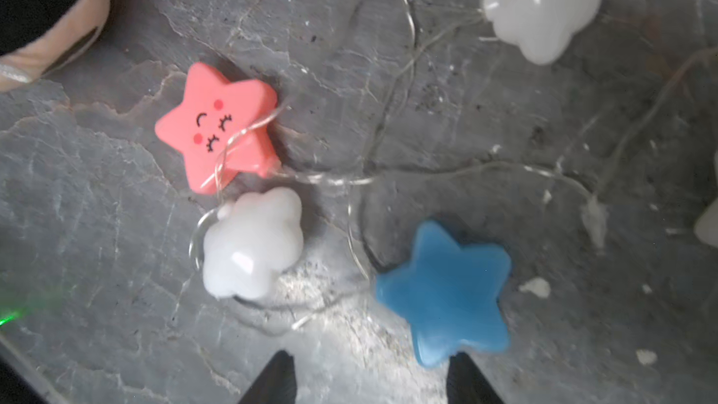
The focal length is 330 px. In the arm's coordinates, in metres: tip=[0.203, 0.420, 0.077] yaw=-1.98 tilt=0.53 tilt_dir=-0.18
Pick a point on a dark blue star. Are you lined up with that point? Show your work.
Dark blue star: pixel (447, 297)
Going straight down, the gripper lands at: (393, 309)
Gap right in the image ≈ 0.022 m
Gap up in the image ≈ 0.006 m
Image right, in the arm's axes = (cos(yaw), sin(yaw)) = (cos(-1.98), sin(-1.98)) = (-0.398, -0.917)
Image up, in the arm's axes = (-sin(yaw), cos(yaw)) = (0.917, -0.398)
Move = gap right × image right + gap up × image up = 0.022 × (-0.398, -0.917) + 0.006 × (0.917, -0.398) = (-0.003, -0.023) m
Goal = tip + move = (0.203, 0.420) + (-0.003, -0.023) = (0.200, 0.397) m
Length of the move = √((-0.003)² + (-0.023)²) = 0.023 m
Lined up (within 0.02 m)? 0.023 ≥ 0.02, so no
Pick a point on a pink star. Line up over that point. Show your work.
Pink star: pixel (220, 128)
Going straight down, the gripper lands at: (393, 309)
Gap right in the image ≈ -0.079 m
Gap up in the image ≈ 0.075 m
Image right, in the arm's axes = (cos(yaw), sin(yaw)) = (cos(-1.98), sin(-1.98)) = (-0.398, -0.917)
Image up, in the arm's axes = (-sin(yaw), cos(yaw)) = (0.917, -0.398)
Move = gap right × image right + gap up × image up = -0.079 × (-0.398, -0.917) + 0.075 × (0.917, -0.398) = (0.100, 0.043) m
Goal = tip + move = (0.203, 0.420) + (0.100, 0.043) = (0.303, 0.463) m
Length of the move = √(0.100² + 0.043²) = 0.109 m
Lined up before moving (within 0.02 m)? 0.109 ≥ 0.02, so no
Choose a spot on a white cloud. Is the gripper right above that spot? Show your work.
White cloud: pixel (252, 243)
Going straight down, the gripper lands at: (393, 309)
Gap right in the image ≈ -0.059 m
Gap up in the image ≈ 0.027 m
Image right, in the arm's axes = (cos(yaw), sin(yaw)) = (cos(-1.98), sin(-1.98)) = (-0.398, -0.917)
Image up, in the arm's axes = (-sin(yaw), cos(yaw)) = (0.917, -0.398)
Move = gap right × image right + gap up × image up = -0.059 × (-0.398, -0.917) + 0.027 × (0.917, -0.398) = (0.048, 0.043) m
Goal = tip + move = (0.203, 0.420) + (0.048, 0.043) = (0.251, 0.463) m
Length of the move = √(0.048² + 0.043²) = 0.064 m
Lined up (within 0.02 m)? 0.064 ≥ 0.02, so no
